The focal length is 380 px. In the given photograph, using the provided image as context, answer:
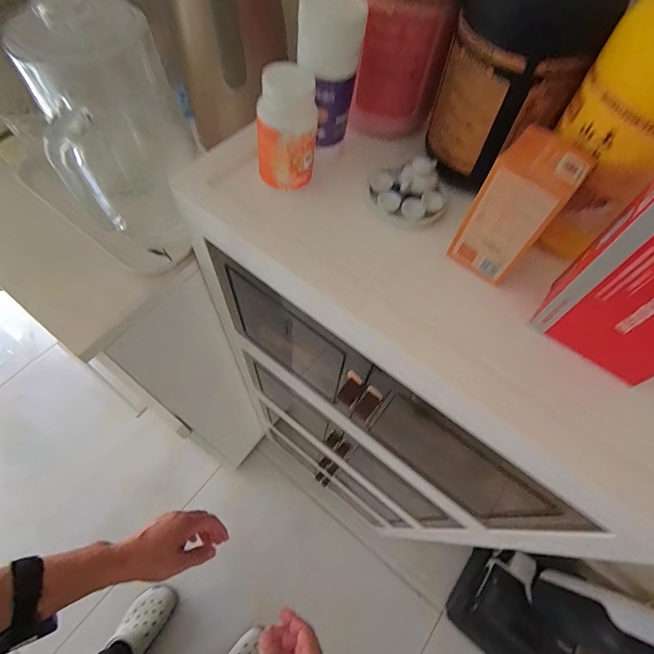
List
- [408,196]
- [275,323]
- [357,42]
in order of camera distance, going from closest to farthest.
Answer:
1. [357,42]
2. [408,196]
3. [275,323]

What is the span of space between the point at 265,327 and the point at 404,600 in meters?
1.136

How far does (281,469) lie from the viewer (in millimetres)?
1348

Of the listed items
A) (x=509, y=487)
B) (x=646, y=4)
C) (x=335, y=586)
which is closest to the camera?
(x=646, y=4)

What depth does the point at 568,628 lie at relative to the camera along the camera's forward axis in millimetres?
1027

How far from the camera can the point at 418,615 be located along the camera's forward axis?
1.167m

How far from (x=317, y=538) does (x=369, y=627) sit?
11.57 inches

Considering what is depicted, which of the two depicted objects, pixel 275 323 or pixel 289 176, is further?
pixel 275 323

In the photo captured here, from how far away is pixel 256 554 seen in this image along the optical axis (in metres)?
1.285

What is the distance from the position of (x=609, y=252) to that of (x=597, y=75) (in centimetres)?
12.6

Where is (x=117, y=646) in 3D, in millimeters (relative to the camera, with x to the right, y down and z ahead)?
(-573, 873, 1039)

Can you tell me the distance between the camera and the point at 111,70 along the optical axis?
0.954ft

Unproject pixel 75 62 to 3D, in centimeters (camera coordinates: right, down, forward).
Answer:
(-17.3, -18.2, 26.2)

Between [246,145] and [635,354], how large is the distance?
1.220 feet

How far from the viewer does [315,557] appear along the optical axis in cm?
127.0

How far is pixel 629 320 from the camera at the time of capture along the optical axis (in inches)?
9.88

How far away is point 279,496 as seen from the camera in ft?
4.393

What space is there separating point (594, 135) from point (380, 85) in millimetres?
184

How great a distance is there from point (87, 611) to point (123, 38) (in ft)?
4.975

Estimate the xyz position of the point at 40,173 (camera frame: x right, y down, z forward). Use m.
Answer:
(-0.366, -0.197, 0.486)

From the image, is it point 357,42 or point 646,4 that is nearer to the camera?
point 646,4

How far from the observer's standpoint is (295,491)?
1343mm

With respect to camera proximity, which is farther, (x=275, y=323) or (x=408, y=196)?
(x=275, y=323)
